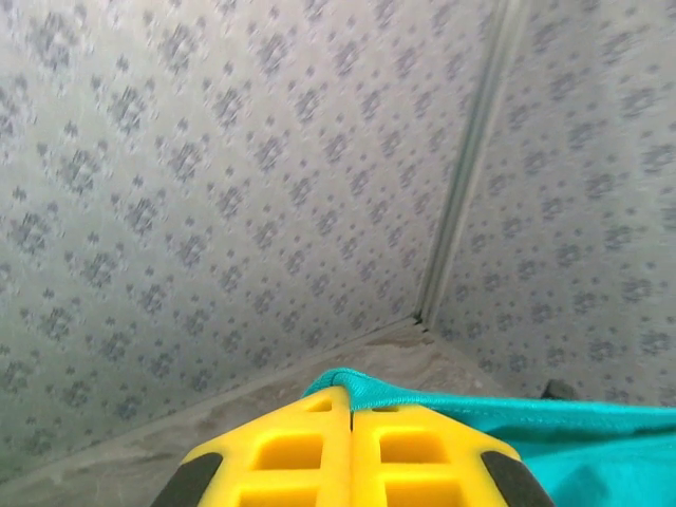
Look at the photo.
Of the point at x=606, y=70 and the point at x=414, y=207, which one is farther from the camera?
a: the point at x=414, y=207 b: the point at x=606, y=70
a: the point at x=414, y=207
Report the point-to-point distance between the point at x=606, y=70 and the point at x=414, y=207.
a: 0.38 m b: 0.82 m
a: 0.38 m
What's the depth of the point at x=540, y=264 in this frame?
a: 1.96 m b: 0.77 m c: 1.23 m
b: 0.77 m
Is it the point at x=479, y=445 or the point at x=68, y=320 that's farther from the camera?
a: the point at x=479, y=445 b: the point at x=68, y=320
b: the point at x=68, y=320
